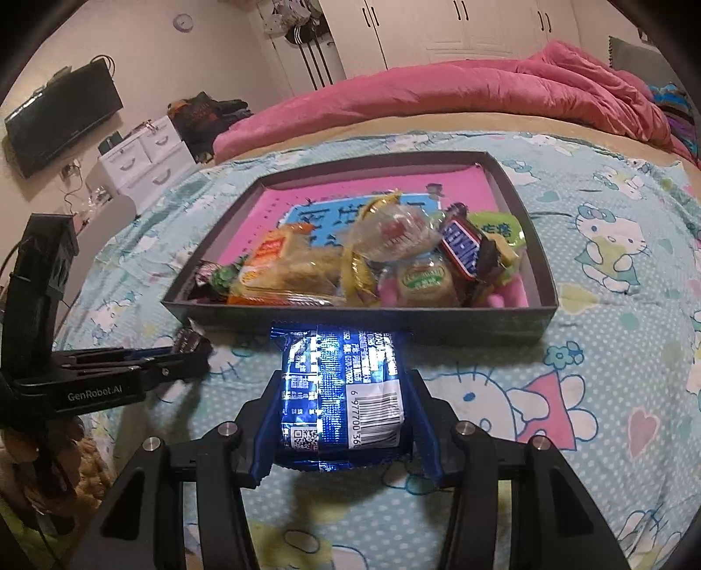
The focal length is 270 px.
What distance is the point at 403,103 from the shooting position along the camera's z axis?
1.529ft

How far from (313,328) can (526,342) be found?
0.126 m

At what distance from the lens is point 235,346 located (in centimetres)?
19.6

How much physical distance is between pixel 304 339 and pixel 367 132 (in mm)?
479

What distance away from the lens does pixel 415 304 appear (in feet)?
0.478

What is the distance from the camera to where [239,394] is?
168 millimetres

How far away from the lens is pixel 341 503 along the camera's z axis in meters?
0.113

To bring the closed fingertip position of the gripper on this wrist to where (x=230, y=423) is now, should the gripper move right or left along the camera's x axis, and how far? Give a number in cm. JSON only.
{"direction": "left", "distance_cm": 3.9}

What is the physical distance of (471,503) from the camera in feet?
0.148

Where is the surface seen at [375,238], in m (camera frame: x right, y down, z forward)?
(0.016, -0.040, 0.153)

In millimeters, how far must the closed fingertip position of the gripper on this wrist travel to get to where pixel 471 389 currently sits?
68

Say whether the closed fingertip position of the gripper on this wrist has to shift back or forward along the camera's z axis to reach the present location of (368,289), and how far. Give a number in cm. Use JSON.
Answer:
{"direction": "forward", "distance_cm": 3.4}

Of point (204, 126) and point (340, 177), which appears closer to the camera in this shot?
point (340, 177)

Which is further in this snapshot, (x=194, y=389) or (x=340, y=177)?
(x=340, y=177)

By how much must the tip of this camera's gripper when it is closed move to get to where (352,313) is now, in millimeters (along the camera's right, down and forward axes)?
(1, -33, 17)

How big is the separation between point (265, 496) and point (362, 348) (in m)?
0.107

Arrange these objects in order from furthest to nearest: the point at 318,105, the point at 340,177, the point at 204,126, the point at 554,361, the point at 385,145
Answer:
the point at 204,126 > the point at 318,105 > the point at 385,145 > the point at 340,177 > the point at 554,361

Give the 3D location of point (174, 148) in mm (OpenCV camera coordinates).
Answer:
(-1034, -941, 1143)

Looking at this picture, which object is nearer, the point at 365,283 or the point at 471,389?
the point at 471,389

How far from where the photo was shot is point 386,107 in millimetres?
478

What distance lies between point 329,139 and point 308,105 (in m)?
0.193

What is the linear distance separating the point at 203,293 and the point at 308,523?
0.650 ft

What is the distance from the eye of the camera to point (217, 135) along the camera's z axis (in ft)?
4.860

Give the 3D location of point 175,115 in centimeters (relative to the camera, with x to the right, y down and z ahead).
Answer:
(-121.5, -134.2, 123.5)

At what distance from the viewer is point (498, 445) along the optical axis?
67 millimetres

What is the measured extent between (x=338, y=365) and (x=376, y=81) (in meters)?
0.713

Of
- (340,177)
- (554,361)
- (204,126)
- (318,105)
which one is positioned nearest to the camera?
(554,361)
